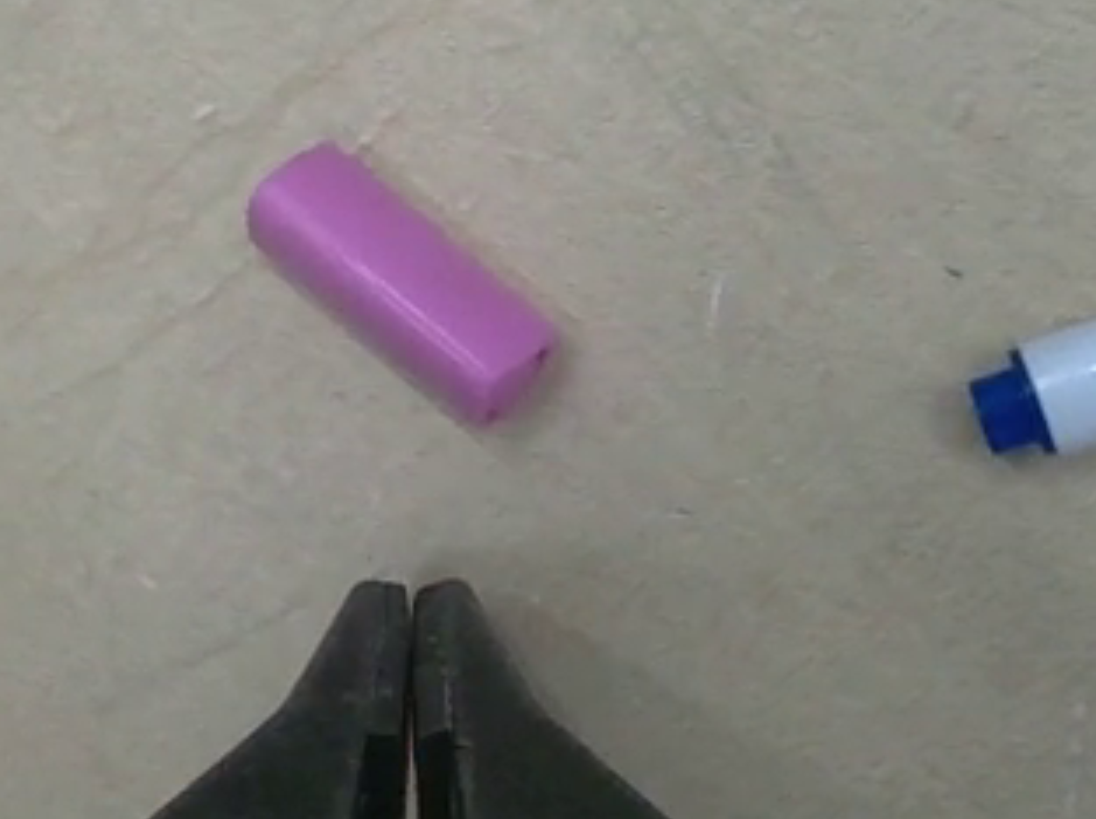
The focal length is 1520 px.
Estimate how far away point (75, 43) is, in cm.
16.1
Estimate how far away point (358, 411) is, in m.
0.154
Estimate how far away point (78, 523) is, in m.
0.166
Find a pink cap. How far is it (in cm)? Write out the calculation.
Location: (400, 281)
Edge pixels: (271, 175), (526, 388)
Apparent size = √((526 - 271)² + (388 - 175)²) = 332 px
Physical size ≈ 3.3 cm
Distance from the camera = focal length · physical size / apparent size = 1520 · 3.3 / 332 = 15.1 cm
